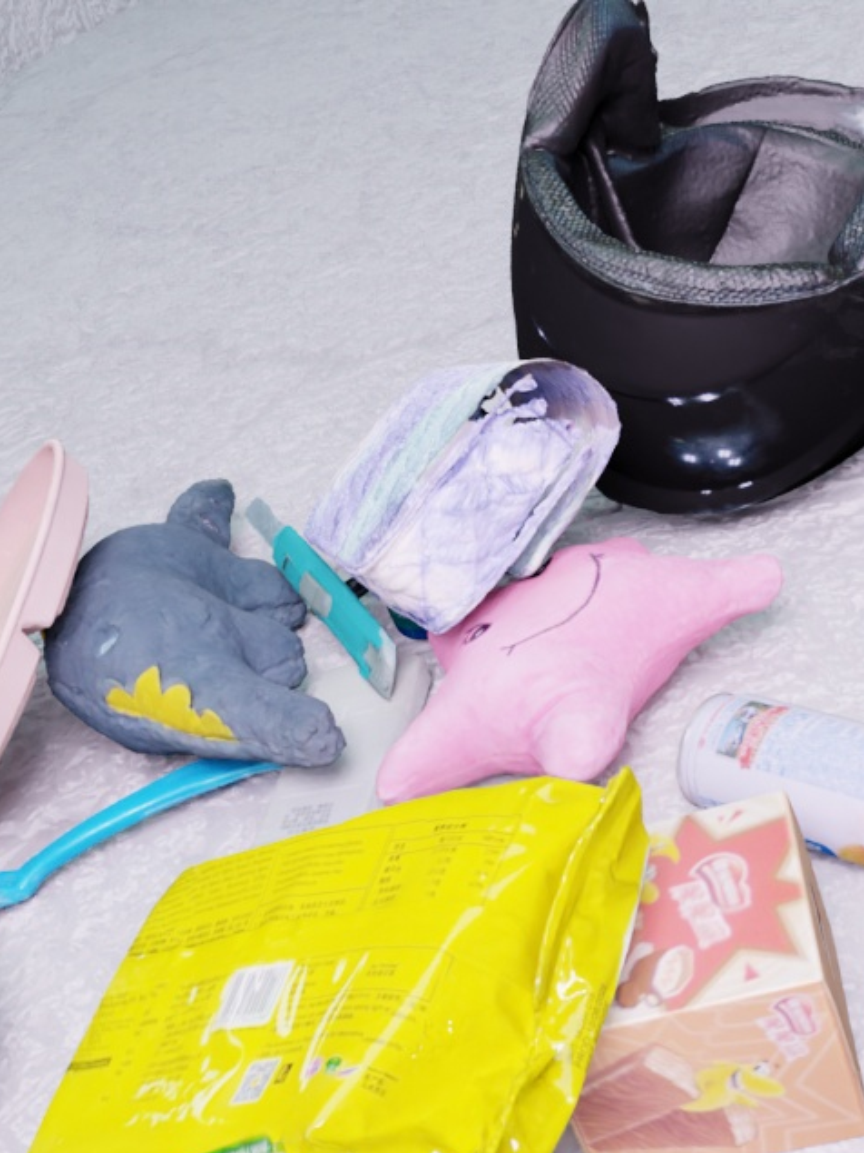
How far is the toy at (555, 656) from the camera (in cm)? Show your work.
Edges: (388, 805), (742, 556)
Real size across the view ~ 19.7 cm
Size in the image = sqrt((742 - 388)**2 + (805 - 556)**2) = 433 px
Focal length ~ 1670 px
Depth = focal length * real size / size in the image = 1670 * 19.7 / 433 = 76.0 cm
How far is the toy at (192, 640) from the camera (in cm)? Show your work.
Edges: (43, 647), (303, 647)
Real size across the view ~ 13.6 cm
Size in the image = 303 - 43 = 260 px
Depth = focal length * real size / size in the image = 1670 * 13.6 / 260 = 87.4 cm
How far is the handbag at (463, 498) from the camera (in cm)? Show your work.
Edges: (588, 373), (387, 609)
Real size across the view ~ 15.1 cm
Size in the image = sqrt((588 - 387)**2 + (609 - 373)**2) = 310 px
Depth = focal length * real size / size in the image = 1670 * 15.1 / 310 = 81.3 cm
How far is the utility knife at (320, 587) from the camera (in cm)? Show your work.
Edges: (251, 501), (395, 683)
Real size across the view ~ 12.0 cm
Size in the image = sqrt((395 - 251)**2 + (683 - 501)**2) = 232 px
Depth = focal length * real size / size in the image = 1670 * 12.0 / 232 = 86.4 cm
